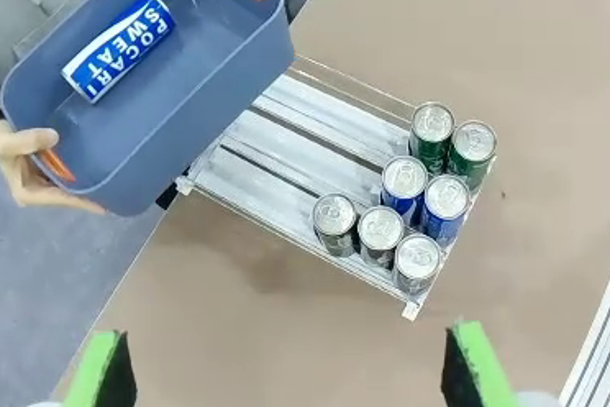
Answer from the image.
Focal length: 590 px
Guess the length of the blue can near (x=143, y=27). 15.2 cm
